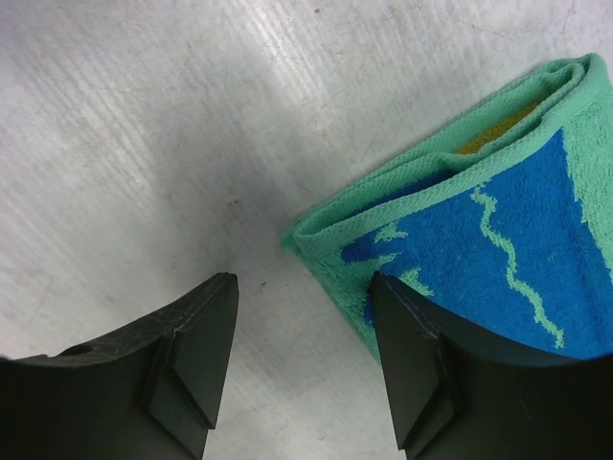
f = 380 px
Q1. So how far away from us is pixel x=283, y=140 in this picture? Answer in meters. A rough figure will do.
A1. 0.14

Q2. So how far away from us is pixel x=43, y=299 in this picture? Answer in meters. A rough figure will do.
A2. 0.14

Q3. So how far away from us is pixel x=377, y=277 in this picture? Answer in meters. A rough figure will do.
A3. 0.14

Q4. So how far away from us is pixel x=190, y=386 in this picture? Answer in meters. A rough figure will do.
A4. 0.09

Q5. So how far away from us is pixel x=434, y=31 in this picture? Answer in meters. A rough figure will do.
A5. 0.13

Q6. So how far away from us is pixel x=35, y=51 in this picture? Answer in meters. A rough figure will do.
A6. 0.11

